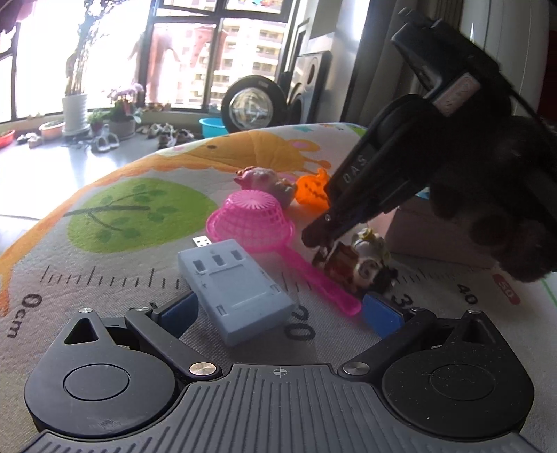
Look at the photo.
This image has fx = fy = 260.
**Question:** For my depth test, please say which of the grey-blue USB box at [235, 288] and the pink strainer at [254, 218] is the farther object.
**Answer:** The pink strainer

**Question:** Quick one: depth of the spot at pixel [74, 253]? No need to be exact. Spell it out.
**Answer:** Seventeen centimetres

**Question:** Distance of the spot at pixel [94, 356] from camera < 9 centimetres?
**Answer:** Yes

